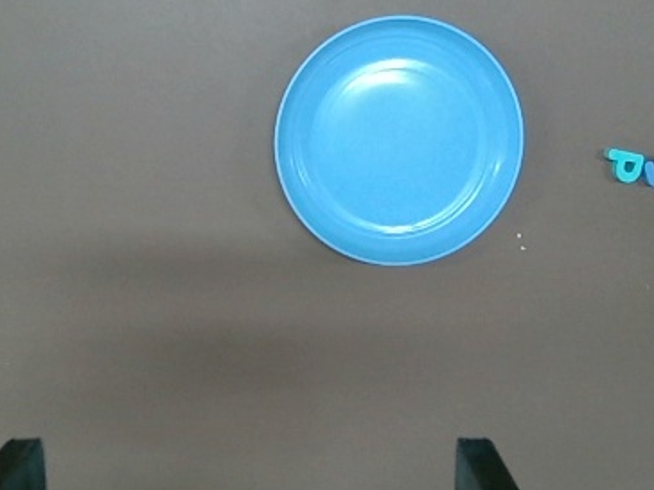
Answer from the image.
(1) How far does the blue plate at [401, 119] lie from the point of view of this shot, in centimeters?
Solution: 56.2 cm.
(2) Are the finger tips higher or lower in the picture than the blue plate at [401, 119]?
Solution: Lower.
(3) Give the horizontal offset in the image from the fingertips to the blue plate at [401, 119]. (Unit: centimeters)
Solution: Right 9.4 cm.
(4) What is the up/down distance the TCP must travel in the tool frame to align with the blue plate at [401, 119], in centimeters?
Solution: Up 8.5 cm.
